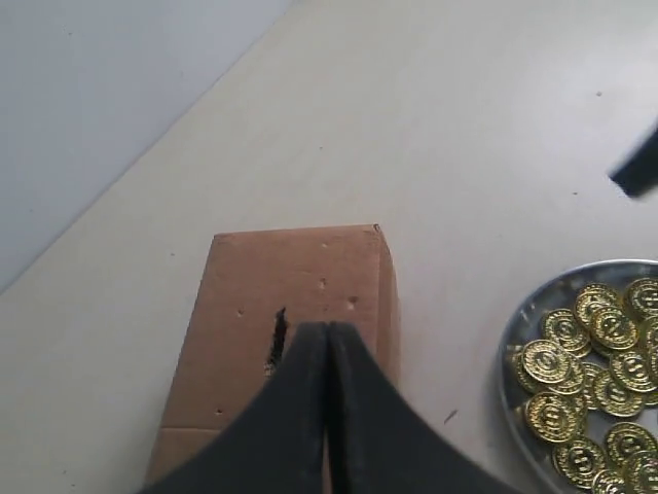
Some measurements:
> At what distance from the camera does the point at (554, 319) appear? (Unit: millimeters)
approx. 401 millimeters
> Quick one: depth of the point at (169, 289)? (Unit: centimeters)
approx. 52.6 centimeters
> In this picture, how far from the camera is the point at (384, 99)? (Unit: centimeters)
approx. 62.9 centimeters
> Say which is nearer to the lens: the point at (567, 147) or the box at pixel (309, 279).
the box at pixel (309, 279)
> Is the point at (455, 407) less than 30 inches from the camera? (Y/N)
Y
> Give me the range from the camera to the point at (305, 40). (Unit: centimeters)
approx. 75.9 centimeters
